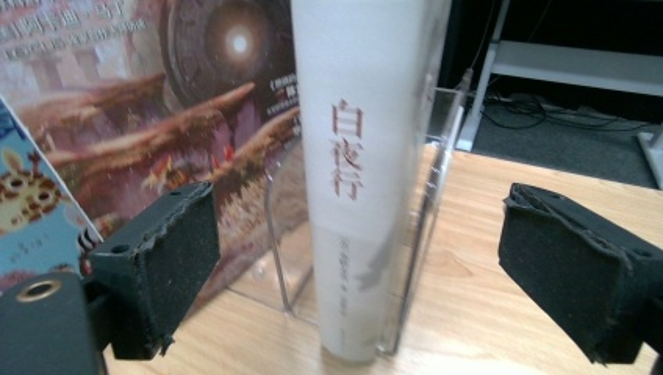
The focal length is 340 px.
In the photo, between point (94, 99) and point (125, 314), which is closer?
point (125, 314)

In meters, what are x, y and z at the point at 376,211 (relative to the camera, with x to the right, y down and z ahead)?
(0.017, 0.009, 0.131)

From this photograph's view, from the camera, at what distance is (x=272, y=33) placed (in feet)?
0.729

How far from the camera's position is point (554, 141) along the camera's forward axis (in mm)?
1552

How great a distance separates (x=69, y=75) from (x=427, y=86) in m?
0.157

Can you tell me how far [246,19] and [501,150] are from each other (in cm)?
153.8

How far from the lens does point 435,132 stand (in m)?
0.248

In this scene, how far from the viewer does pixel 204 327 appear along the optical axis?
243 mm

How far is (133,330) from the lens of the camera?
0.064 m

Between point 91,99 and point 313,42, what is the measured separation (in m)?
0.128

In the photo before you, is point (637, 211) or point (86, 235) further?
point (637, 211)

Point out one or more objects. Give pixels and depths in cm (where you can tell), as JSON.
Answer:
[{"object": "clear stand", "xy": [426, 235]}, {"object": "white book", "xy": [360, 157], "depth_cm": 11.6}]

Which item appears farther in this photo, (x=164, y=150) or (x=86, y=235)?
(x=86, y=235)

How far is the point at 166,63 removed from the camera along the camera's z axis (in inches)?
7.25

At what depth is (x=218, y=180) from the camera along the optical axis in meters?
0.233

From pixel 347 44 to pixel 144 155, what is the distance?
0.147 meters

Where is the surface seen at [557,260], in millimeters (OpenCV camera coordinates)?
(49, 16, 73)

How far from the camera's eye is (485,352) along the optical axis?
0.223m
